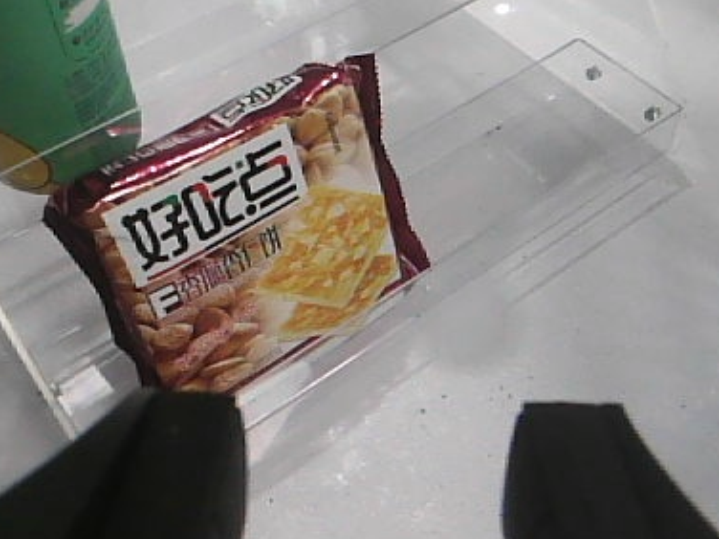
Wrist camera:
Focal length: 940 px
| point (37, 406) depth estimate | 43.7 centimetres |
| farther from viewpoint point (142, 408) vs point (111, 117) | point (111, 117) |
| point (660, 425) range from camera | 41.9 centimetres |
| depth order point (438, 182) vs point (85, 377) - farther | point (438, 182) |
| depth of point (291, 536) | 39.5 centimetres |
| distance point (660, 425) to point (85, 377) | 26.3 centimetres |
